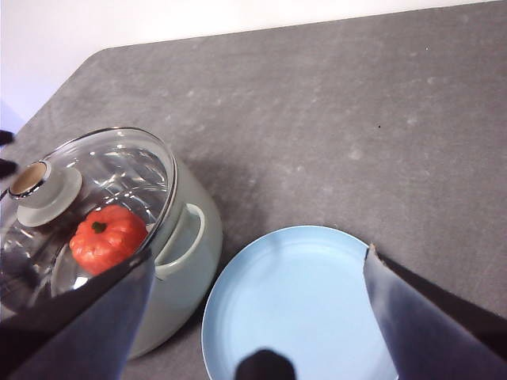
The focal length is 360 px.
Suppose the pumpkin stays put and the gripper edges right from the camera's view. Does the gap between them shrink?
no
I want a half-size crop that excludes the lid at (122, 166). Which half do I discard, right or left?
left
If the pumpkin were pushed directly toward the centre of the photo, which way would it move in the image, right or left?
right
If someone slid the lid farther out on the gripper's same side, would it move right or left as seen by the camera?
left
